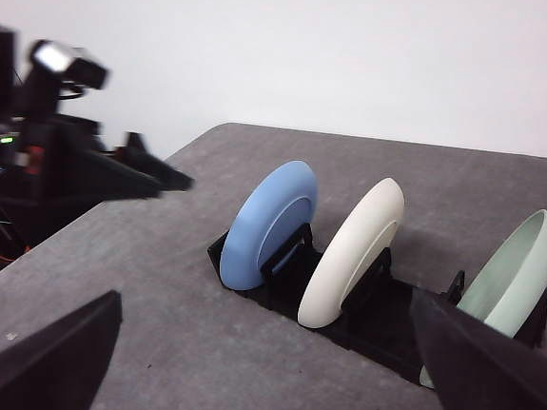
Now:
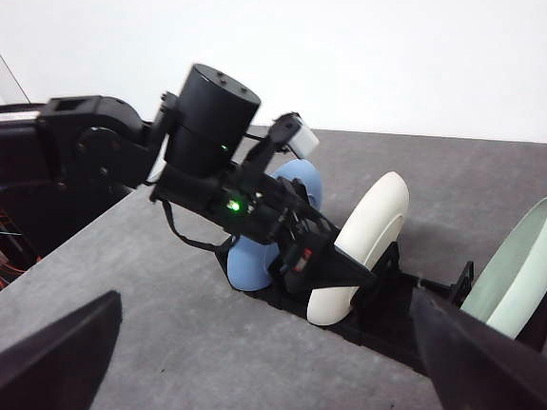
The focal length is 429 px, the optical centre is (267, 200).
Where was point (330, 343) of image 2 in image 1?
[319, 346]
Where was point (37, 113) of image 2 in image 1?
moved
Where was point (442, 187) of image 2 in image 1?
[437, 196]
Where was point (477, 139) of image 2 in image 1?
[472, 149]
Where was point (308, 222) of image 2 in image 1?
moved
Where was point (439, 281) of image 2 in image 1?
[429, 288]
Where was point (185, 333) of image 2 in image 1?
[173, 329]
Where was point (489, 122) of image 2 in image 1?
[485, 133]
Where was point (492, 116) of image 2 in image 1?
[489, 127]
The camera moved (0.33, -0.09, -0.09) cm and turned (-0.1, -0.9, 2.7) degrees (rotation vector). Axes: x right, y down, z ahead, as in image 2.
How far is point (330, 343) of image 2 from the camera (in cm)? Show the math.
Same point in image 1: (319, 346)
Lens distortion: small
Without the rotation = (319, 346) rotated by (0.1, 0.9, -2.7) degrees = (333, 343)
Shift in x = 333 - 330 = 3 px, too small to triangulate
Depth ≈ 53.3 cm
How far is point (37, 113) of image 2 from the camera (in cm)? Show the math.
Same point in image 1: it moved, so can't triangulate
Depth ≈ 31.0 cm
